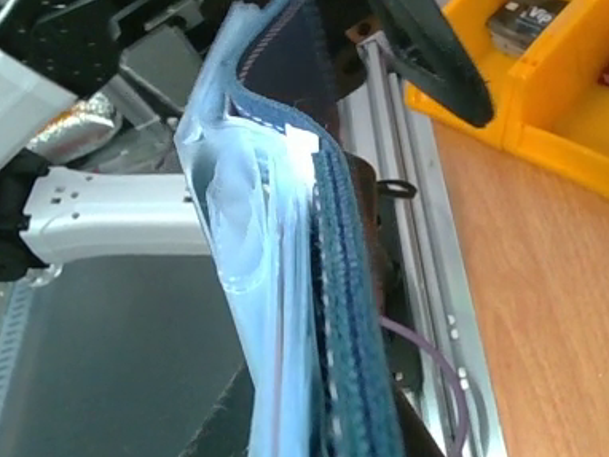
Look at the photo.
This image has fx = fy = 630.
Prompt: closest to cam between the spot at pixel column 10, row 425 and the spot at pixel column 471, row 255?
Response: The spot at pixel column 471, row 255.

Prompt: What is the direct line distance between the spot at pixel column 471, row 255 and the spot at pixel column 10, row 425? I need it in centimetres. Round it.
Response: Around 49 centimetres.

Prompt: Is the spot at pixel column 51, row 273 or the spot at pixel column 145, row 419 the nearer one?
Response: The spot at pixel column 145, row 419.

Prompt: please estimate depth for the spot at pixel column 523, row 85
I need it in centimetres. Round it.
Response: Around 49 centimetres.

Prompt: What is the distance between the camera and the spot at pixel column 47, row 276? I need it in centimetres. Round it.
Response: Around 75 centimetres.

